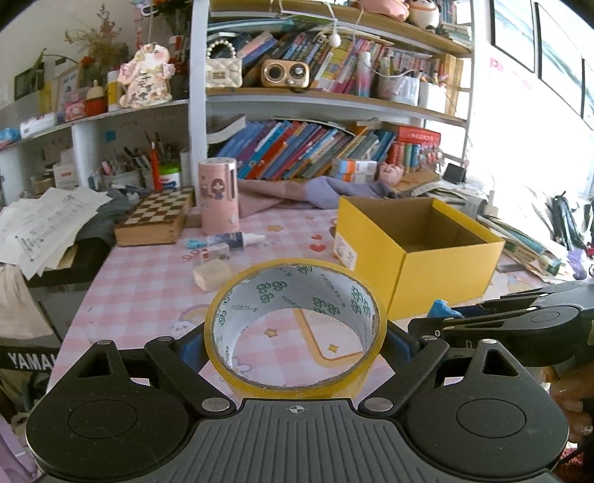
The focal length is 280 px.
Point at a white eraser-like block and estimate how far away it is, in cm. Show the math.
Location: (213, 274)
Edges: (195, 282), (230, 268)
Size in the image = sqrt((230 - 195)^2 + (282 - 268)^2) = 38 px
Actual size ≈ 6.3 cm
Distance from the camera = focal length * actual size / size in the image = 280 * 6.3 / 38 = 46.4 cm
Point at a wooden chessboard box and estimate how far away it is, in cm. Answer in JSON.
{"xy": [155, 222], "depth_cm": 54.1}
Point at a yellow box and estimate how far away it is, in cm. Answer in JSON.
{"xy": [427, 255], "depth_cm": 33.5}
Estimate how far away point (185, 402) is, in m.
0.061
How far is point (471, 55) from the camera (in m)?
0.681
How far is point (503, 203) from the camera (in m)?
1.155
